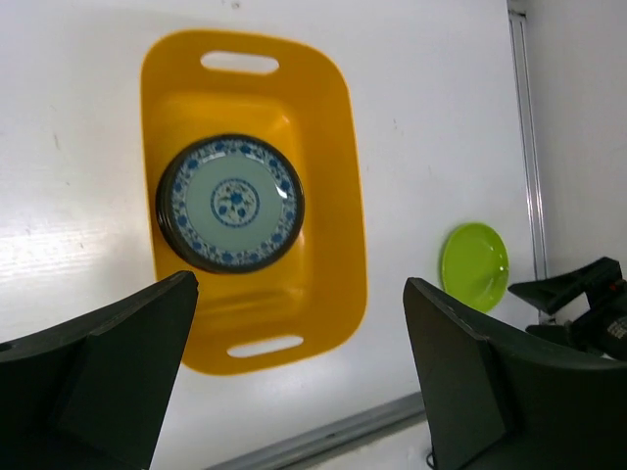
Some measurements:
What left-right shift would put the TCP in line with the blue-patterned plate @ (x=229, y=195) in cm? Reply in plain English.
The left/right displacement of the blue-patterned plate @ (x=229, y=195) relative to the tool tip is 9 centimeters to the left.
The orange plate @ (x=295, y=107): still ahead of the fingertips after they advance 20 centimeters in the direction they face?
yes
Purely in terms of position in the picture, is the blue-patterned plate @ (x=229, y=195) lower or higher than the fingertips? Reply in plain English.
In the picture, the blue-patterned plate @ (x=229, y=195) appears higher than the fingertips.
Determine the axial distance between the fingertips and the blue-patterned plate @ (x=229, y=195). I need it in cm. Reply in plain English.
Ignoring sideways offset, the blue-patterned plate @ (x=229, y=195) is ahead of the fingertips along the approach axis by 22 centimeters.
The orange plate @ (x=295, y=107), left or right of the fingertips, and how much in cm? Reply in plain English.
The side offset from the fingertips to the orange plate @ (x=295, y=107) works out to 2 centimeters to the left.
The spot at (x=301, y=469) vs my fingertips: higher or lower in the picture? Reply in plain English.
The spot at (x=301, y=469) is lower in the picture.
